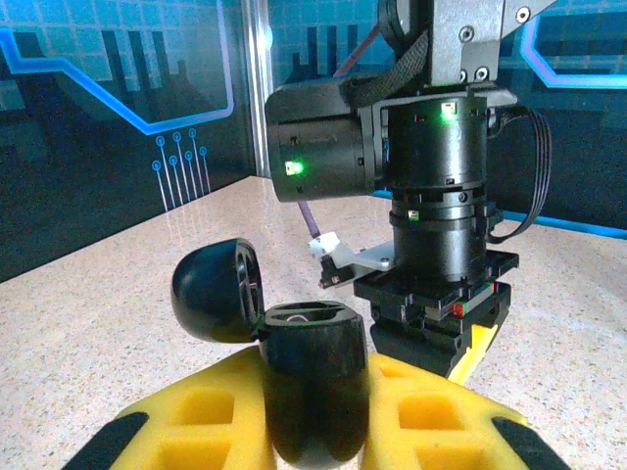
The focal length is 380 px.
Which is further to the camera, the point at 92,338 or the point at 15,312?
the point at 15,312

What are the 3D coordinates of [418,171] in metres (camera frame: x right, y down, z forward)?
(0.059, -0.035, 0.213)

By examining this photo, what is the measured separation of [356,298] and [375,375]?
0.37 metres

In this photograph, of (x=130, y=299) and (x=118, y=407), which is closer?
(x=118, y=407)

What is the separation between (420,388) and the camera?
2.73 inches

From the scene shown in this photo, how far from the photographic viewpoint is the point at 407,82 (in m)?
0.20

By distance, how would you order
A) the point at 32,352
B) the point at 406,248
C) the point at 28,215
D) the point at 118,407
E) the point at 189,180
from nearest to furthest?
the point at 406,248 < the point at 118,407 < the point at 32,352 < the point at 28,215 < the point at 189,180

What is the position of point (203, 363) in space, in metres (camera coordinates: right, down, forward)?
(-0.102, 0.120, 0.354)

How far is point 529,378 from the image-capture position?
324mm

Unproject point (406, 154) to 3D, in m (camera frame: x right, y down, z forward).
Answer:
(0.052, -0.045, 0.216)

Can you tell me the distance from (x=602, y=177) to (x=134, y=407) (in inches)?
27.93

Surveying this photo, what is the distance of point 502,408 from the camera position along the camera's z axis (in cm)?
6.3

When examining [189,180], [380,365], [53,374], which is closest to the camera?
[380,365]

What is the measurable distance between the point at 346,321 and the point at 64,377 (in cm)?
37.9

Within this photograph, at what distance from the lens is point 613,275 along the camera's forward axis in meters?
0.46

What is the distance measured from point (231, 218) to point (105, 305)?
0.26m

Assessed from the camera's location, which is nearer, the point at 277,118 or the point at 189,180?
the point at 277,118

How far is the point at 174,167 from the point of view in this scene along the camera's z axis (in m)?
0.70

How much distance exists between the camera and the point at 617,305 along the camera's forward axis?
0.41m

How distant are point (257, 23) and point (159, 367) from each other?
68.3 centimetres

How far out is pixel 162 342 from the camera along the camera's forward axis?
382mm

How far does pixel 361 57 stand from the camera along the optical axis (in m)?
0.70

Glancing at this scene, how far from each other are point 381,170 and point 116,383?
0.970ft
